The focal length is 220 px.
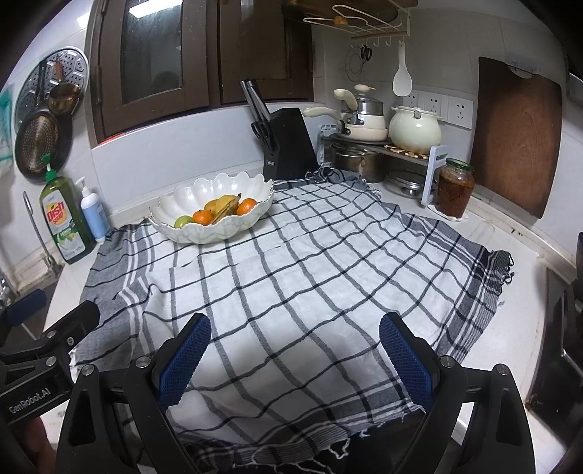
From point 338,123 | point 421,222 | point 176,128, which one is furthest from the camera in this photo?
point 338,123

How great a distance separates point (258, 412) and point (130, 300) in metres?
0.267

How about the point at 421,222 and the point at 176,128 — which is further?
the point at 176,128

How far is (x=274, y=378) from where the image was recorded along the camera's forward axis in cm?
21.0

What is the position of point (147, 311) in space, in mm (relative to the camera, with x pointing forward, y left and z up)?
(248, 197, -82)

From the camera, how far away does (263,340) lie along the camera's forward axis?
25.0 cm

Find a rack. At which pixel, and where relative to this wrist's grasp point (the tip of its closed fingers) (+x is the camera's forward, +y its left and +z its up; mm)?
(383, 146), offset (448, -260, 345)

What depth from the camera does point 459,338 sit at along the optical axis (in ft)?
0.717

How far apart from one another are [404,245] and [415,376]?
366 millimetres

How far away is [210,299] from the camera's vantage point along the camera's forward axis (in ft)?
0.990

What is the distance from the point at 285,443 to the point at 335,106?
3.018 feet

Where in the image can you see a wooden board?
(516, 135)

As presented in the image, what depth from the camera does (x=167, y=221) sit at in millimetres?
452

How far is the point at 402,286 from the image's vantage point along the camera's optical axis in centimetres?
30.9

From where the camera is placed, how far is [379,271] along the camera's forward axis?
33.8cm

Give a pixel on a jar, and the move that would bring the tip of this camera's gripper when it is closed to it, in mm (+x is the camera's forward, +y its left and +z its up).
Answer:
[454, 191], offset (316, -398, 184)

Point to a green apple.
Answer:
(183, 221)

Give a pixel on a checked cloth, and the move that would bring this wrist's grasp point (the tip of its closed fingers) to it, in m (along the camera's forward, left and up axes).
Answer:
(292, 274), offset (0.212, 0.005, 0.001)

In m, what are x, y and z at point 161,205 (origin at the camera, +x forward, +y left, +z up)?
(0.459, 0.315, 0.109)

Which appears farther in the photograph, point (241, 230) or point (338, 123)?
point (338, 123)

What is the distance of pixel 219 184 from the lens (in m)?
0.556

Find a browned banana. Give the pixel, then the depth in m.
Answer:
[225, 208], 0.394 m

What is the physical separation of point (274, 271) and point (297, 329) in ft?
0.368
